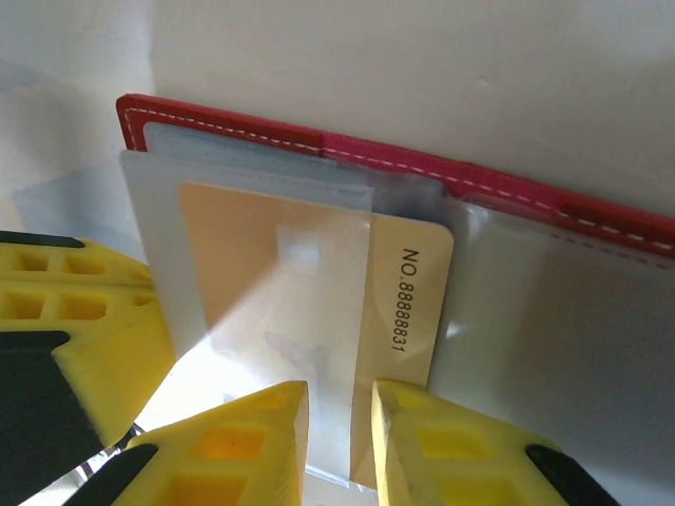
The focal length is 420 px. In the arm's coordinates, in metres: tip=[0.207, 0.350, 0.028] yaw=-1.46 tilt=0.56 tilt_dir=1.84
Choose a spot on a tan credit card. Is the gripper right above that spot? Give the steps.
Tan credit card: at (406, 306)
Where the gripper would land: (347, 392)
Error right in the image ≈ 0.010 m
Error up in the image ≈ 0.030 m
Image right, in the arm's axes = (cos(yaw), sin(yaw)) = (cos(-1.46), sin(-1.46)) = (0.111, -0.994)
Image up, in the arm's axes = (-sin(yaw), cos(yaw)) = (0.994, 0.111)
Move = error right × image right + error up × image up = 0.010 × (0.111, -0.994) + 0.030 × (0.994, 0.111) = (0.031, -0.007) m
New position = tip + move = (0.207, 0.350) + (0.031, -0.007) = (0.238, 0.343) m
Distance to move = √(0.031² + (-0.007)²) = 0.032 m
Lined up (within 0.02 m)? 0.032 ≥ 0.02, so no
